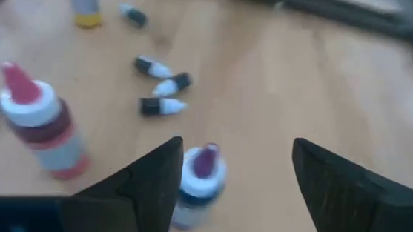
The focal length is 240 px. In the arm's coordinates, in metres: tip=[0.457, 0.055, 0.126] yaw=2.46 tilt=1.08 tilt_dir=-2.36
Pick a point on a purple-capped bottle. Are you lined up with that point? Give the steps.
Purple-capped bottle: pixel (198, 174)
Going straight down, the gripper lands at: (215, 200)
Error right in the picture ~ -0.014 m
Error up in the picture ~ 0.011 m
Picture right, in the arm's axes = (cos(yaw), sin(yaw)) = (cos(2.46), sin(2.46)) = (-0.777, 0.630)
Picture up, in the arm's axes = (-sin(yaw), cos(yaw)) = (-0.630, -0.777)
Move = error right * picture right + error up * picture up = -0.014 * (-0.777, 0.630) + 0.011 * (-0.630, -0.777) = (0.004, -0.017) m
Goal = tip + move = (0.457, 0.055) + (0.004, -0.017) = (0.461, 0.038) m
Length of the move = sqrt(0.004**2 + (-0.017)**2) = 0.017 m
Lined up (within 0.02 m)? 0.017 < 0.02, so yes
